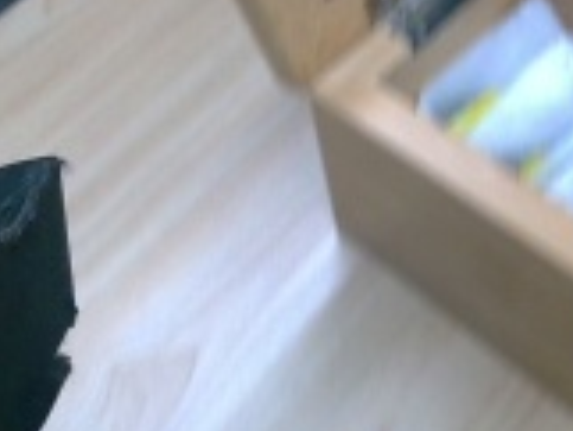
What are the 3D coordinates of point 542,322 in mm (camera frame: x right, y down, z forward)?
(63, 26, 190)

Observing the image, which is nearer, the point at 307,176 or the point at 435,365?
the point at 435,365

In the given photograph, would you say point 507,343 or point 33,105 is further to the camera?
point 33,105

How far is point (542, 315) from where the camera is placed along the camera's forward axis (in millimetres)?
188

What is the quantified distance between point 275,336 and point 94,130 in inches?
4.54

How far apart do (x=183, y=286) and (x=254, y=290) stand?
0.080ft

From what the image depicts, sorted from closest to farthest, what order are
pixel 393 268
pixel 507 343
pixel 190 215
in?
pixel 507 343, pixel 393 268, pixel 190 215

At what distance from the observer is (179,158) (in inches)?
11.28

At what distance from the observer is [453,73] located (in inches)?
8.64

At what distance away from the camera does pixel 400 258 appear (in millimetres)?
235

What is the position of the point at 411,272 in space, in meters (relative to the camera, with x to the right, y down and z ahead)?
(0.038, 0.017, 0.236)

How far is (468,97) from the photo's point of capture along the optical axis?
0.717 feet

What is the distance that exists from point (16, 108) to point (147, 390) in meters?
0.138

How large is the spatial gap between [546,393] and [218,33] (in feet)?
0.615

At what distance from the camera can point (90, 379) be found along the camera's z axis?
0.811ft

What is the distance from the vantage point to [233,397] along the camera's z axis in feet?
0.776

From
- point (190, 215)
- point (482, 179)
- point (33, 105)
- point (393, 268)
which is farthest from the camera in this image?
point (33, 105)

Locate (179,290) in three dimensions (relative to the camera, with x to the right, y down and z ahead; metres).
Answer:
(-0.036, 0.025, 0.259)

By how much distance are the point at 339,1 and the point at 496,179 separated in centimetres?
6.1

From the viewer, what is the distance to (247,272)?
0.845 ft

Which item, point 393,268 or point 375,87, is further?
point 393,268

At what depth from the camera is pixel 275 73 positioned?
0.202 m

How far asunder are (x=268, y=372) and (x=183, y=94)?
12.0 cm
